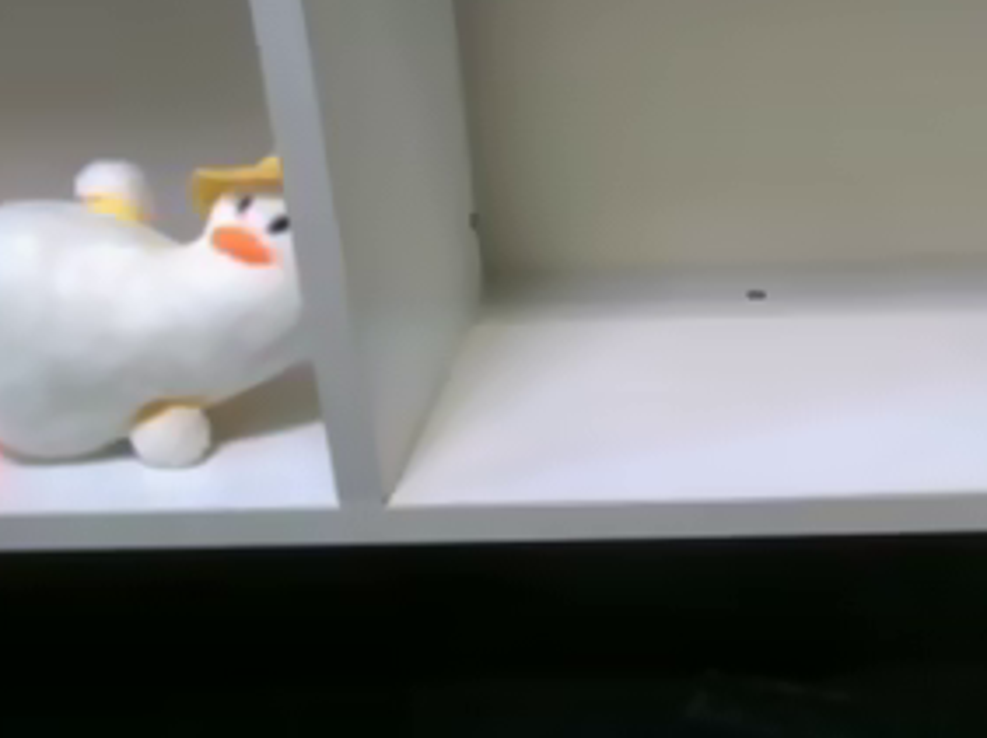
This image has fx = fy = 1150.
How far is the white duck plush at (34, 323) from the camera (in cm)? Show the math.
Actual size ≈ 7.5 cm
Endpoints: (30, 203), (40, 455)
Size in the image = √((40 − 30)² + (455 − 203)²) = 252 px
Distance from the camera = focal length × actual size ÷ size in the image = 1150 × 7.5 ÷ 252 = 34.2 cm
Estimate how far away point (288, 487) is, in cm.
33.2
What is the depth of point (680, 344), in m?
0.422
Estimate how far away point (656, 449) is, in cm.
34.6
